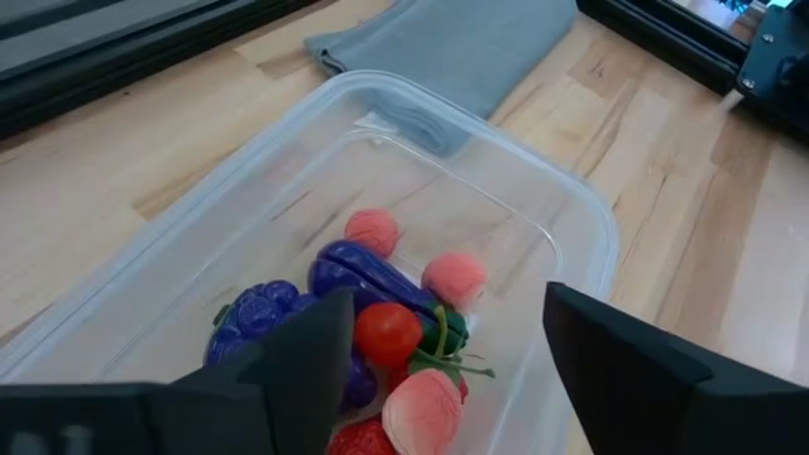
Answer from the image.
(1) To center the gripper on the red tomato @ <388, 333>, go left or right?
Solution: left
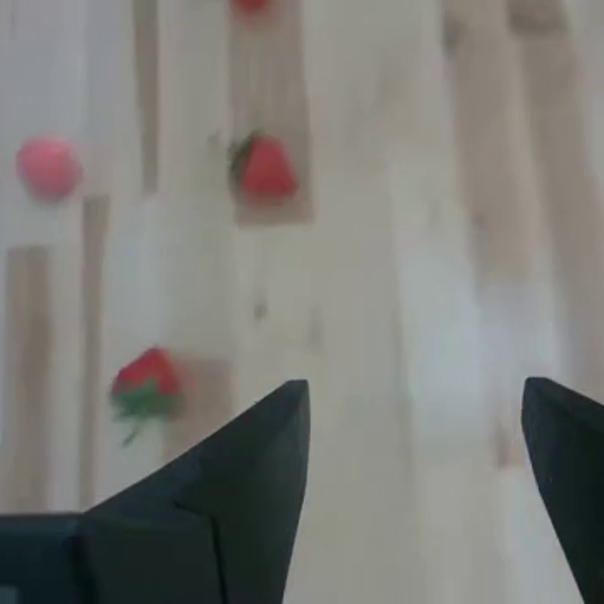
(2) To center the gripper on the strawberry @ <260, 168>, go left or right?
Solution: left
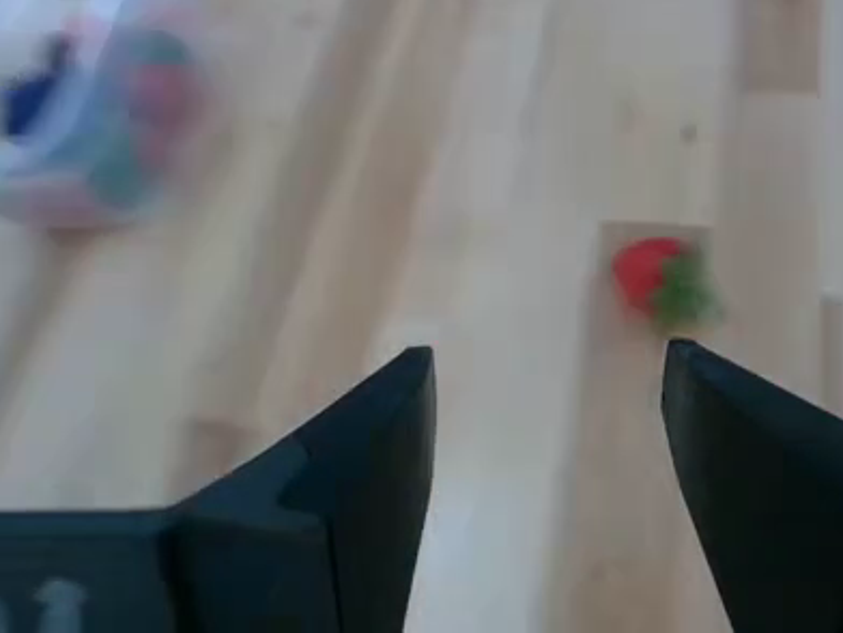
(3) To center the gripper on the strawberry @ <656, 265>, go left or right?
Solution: right
